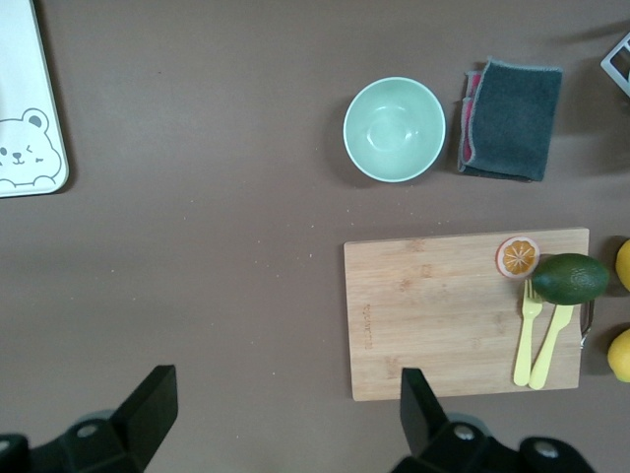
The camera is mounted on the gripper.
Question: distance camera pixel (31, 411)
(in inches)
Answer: 23.2 in

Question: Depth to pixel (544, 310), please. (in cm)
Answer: 52.4 cm

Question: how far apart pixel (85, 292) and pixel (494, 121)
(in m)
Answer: 0.607 m

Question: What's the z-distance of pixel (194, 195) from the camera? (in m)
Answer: 0.519 m

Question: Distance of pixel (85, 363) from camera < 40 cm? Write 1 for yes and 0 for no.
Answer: 0

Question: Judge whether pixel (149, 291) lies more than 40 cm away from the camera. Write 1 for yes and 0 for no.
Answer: 1

